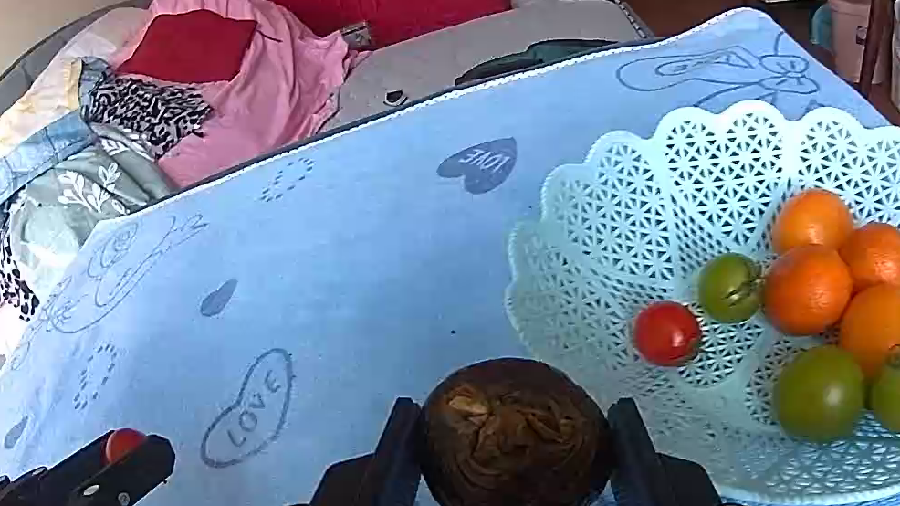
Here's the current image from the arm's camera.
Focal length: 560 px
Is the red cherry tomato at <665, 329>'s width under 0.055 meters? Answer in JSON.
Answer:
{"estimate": true}
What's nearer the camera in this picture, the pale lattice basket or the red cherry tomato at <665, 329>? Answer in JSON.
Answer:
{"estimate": "red cherry tomato"}
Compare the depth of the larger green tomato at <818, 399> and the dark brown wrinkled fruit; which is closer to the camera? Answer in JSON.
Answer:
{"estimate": "dark brown wrinkled fruit"}
